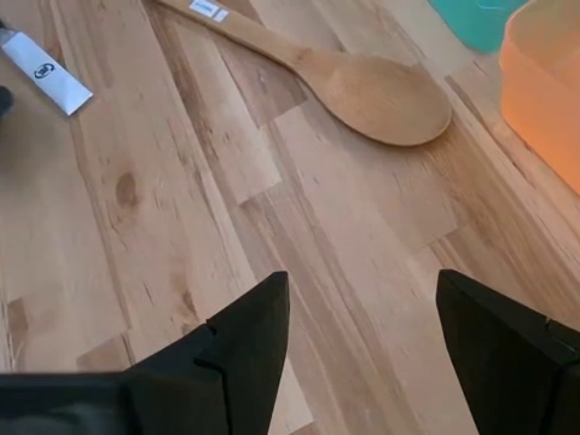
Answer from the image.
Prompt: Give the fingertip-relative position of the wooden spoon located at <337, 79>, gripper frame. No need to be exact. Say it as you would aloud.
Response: Left: one centimetre, then up: five centimetres, then forward: twenty centimetres.

